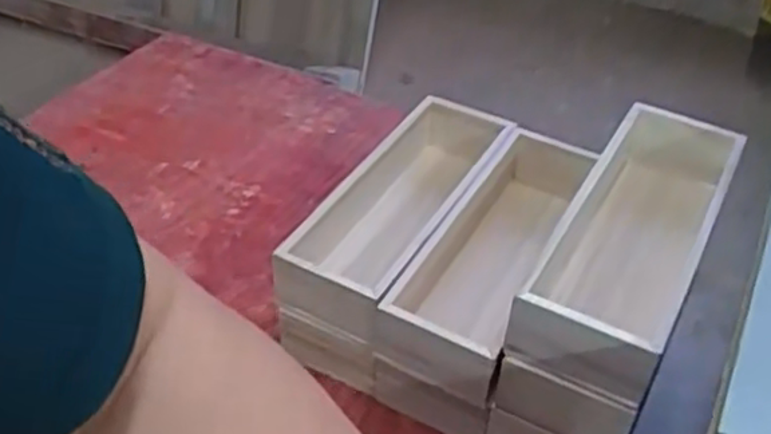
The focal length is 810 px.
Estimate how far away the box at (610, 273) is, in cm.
65.8
